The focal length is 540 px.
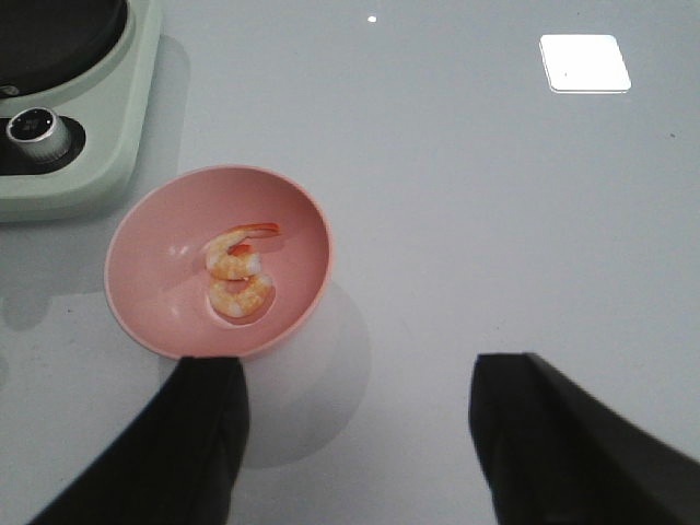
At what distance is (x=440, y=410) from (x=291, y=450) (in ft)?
0.307

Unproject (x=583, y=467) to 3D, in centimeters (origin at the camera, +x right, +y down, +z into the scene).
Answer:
(3.7, 3.4, 8.4)

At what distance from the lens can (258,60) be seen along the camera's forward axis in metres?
0.492

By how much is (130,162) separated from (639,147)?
1.284 ft

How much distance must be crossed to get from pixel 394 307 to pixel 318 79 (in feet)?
0.752

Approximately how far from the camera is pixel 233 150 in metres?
0.439

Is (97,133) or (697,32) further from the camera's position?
(697,32)

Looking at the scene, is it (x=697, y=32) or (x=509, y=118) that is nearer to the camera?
(x=509, y=118)

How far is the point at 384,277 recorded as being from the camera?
378 mm

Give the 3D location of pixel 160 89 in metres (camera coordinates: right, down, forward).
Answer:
(-0.163, -0.140, 0.474)

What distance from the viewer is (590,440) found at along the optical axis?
3.33 inches

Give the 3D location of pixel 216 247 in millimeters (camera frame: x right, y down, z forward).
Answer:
(-89, -1, 366)

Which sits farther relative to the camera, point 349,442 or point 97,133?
point 97,133

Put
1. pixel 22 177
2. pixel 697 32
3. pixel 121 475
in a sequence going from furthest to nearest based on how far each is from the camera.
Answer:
pixel 697 32 → pixel 22 177 → pixel 121 475

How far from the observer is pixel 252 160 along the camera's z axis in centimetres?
43.4

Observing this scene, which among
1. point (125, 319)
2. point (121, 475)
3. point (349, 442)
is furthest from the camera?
point (349, 442)

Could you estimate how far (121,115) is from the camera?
37.8cm

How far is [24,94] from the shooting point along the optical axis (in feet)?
1.259

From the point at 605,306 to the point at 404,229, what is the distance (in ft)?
0.480

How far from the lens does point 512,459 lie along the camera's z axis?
90 mm

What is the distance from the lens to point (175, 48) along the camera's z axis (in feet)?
1.640

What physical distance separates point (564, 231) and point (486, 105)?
133mm

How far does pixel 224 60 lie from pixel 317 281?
26.9cm
